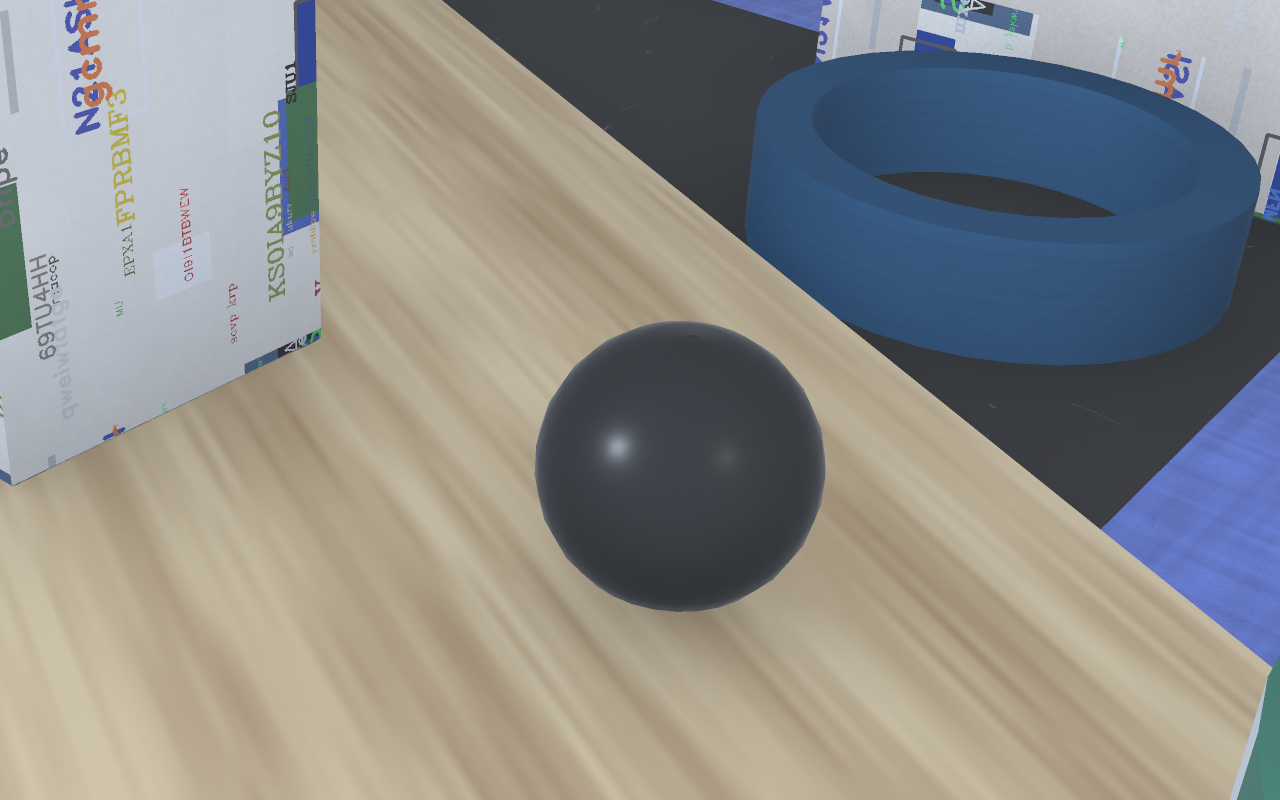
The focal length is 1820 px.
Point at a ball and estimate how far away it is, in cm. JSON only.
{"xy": [680, 466], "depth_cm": 21.4}
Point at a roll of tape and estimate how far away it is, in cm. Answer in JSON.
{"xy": [992, 258], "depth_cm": 31.6}
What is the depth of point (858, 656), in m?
0.232
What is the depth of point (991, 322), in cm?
32.2
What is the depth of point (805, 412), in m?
0.225
